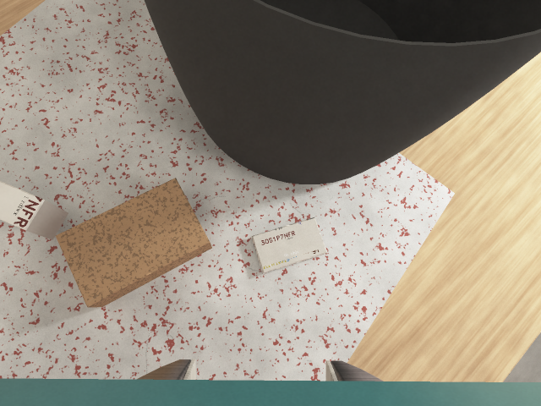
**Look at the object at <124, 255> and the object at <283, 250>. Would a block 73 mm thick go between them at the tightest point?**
No.

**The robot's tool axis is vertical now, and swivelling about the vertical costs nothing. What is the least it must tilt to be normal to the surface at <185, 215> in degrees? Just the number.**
0

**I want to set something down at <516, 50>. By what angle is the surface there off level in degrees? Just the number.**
89

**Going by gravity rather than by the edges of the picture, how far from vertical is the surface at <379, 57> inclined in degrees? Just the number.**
1

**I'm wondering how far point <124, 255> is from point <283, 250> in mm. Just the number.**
121

